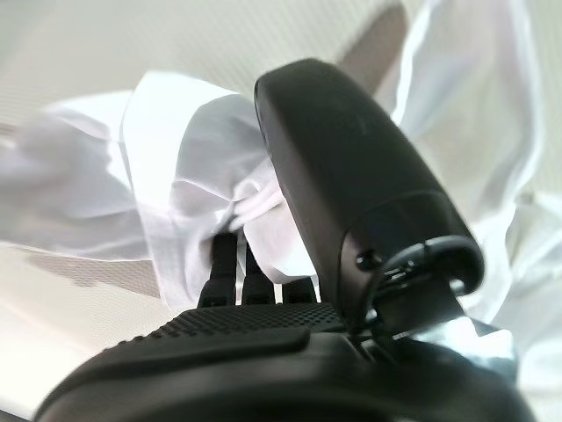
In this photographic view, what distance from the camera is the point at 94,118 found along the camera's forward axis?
155mm

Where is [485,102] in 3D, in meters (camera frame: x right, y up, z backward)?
(0.127, 0.064, -0.164)

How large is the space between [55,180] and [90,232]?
38 millimetres

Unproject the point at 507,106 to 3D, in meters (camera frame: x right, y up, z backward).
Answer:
(0.140, 0.061, -0.162)

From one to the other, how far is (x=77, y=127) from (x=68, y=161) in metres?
0.022

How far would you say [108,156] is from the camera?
16.0 cm

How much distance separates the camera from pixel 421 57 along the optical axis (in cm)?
15.4

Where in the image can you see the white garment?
[176, 158]

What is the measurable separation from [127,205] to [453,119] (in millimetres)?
202

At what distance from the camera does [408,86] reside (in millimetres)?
154

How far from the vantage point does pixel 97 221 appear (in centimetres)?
17.4

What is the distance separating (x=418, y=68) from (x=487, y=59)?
41 millimetres

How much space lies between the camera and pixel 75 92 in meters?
0.192

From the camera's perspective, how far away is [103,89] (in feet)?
0.613

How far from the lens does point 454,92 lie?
0.532 feet
